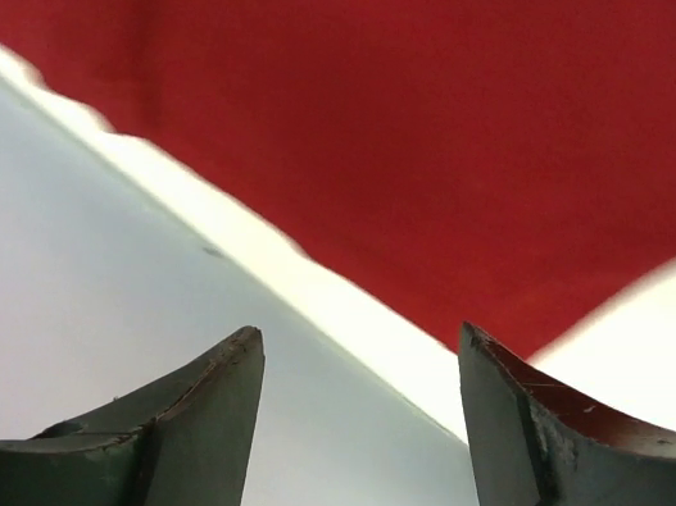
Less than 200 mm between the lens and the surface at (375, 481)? nope
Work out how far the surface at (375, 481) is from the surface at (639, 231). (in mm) approximately 217 mm
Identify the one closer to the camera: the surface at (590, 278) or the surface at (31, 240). the surface at (590, 278)
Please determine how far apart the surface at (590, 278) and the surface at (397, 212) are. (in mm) approximately 86 mm
